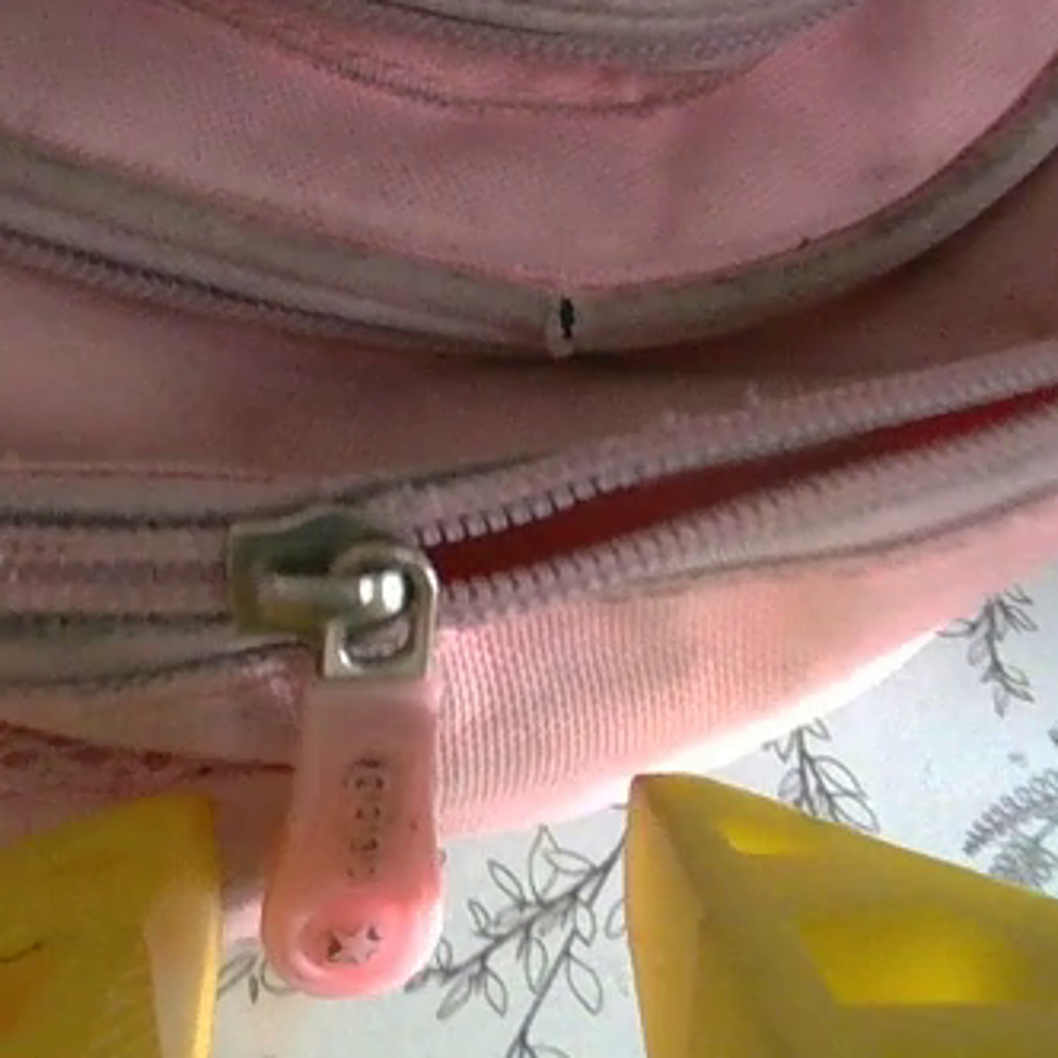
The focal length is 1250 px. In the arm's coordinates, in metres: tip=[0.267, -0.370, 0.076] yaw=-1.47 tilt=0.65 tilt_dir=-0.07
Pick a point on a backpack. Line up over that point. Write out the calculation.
Backpack: at (345, 231)
Going straight down, the gripper lands at: (426, 844)
Error right in the image ≈ -0.006 m
Error up in the image ≈ 0.051 m
Image right, in the arm's axes = (cos(yaw), sin(yaw)) = (cos(-1.47), sin(-1.47)) = (0.101, -0.995)
Image up, in the arm's axes = (-sin(yaw), cos(yaw)) = (0.995, 0.101)
Move = error right · image right + error up · image up = -0.006 · (0.101, -0.995) + 0.051 · (0.995, 0.101) = (0.050, 0.011) m
Target = tip + move = (0.267, -0.370) + (0.050, 0.011) = (0.317, -0.359) m
Distance to move = √(0.050² + 0.011²) = 0.051 m
Already lined up (within 0.02 m)? 0.051 ≥ 0.02, so no
